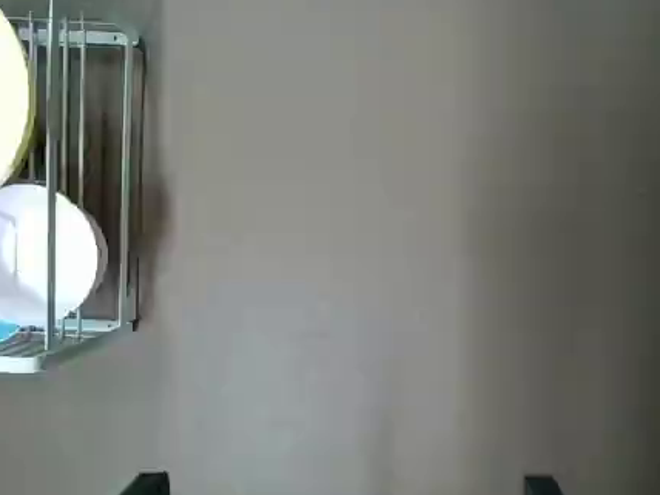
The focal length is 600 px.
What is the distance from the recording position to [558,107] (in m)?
0.60

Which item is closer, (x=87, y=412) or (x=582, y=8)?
(x=582, y=8)

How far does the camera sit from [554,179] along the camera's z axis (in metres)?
0.60

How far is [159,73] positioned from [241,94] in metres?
0.09

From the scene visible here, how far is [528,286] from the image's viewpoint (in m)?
0.60

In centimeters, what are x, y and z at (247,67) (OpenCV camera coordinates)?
(-8.2, -18.2, 62.9)

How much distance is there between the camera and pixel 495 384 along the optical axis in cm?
60.0

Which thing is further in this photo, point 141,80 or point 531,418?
point 141,80

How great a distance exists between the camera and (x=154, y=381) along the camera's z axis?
63.6cm

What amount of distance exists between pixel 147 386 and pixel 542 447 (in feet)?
1.38

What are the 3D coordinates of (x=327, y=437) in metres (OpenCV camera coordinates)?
(-0.002, 0.199, 0.616)

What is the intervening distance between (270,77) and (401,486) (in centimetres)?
44.3

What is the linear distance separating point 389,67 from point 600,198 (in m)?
0.25

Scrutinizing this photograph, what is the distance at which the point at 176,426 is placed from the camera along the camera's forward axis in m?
0.63

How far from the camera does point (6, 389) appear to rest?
652 mm

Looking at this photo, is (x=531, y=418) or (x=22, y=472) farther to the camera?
(x=22, y=472)

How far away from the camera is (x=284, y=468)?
620mm

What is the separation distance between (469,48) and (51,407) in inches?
22.54

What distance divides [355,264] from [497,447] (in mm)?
242

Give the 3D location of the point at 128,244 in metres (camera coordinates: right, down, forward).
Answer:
(-0.205, -0.002, 0.633)

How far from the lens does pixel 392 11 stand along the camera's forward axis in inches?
24.18
